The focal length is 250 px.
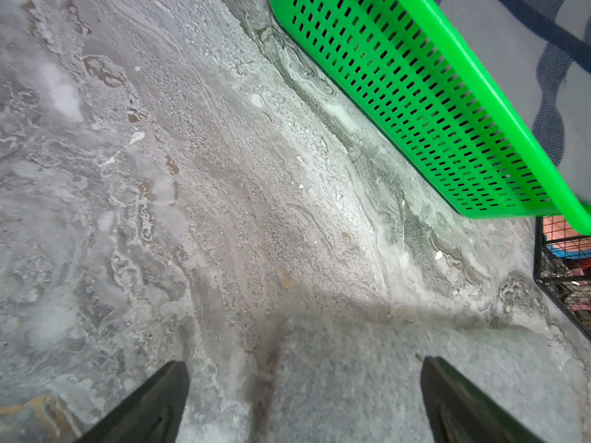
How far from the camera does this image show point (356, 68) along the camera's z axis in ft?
0.657

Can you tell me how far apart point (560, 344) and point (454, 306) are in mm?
213

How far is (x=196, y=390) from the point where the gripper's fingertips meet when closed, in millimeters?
75

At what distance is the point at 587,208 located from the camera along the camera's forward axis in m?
0.191

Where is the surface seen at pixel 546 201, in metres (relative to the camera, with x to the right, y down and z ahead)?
(0.198, -0.015, 0.188)

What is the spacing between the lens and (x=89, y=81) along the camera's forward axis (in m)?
0.147

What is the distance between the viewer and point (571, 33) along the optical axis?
8.69 inches

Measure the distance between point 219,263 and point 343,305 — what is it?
0.305 feet

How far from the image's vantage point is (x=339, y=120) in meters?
0.223

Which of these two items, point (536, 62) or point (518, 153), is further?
point (536, 62)

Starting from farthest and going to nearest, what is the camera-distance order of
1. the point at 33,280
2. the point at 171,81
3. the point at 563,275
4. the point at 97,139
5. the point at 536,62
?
the point at 563,275, the point at 536,62, the point at 171,81, the point at 97,139, the point at 33,280

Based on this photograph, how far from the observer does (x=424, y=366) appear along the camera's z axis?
8.9 centimetres

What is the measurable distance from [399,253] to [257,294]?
13.1 cm

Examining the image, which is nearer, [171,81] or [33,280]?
[33,280]

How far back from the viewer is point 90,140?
5.52 inches

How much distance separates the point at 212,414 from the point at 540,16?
39.3cm

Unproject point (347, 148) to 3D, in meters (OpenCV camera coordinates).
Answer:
(0.046, -0.060, 0.219)

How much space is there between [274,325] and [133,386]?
7.6 centimetres

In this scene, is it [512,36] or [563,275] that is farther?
[563,275]

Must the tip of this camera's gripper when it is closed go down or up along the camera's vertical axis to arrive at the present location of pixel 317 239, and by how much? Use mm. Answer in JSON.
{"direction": "up", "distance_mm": 39}

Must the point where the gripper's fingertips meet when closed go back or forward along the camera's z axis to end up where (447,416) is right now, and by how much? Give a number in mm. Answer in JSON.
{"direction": "back", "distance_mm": 18}

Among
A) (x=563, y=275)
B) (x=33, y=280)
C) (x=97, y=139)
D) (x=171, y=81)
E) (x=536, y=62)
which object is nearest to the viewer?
(x=33, y=280)

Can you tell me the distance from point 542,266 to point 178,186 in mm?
429

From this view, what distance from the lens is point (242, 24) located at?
0.202 metres

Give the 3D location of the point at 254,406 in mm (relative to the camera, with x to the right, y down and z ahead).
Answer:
(-23, 99, 142)

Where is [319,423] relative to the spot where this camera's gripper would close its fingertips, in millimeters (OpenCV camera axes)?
(10, 53, 41)

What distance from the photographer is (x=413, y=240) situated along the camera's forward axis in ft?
0.748
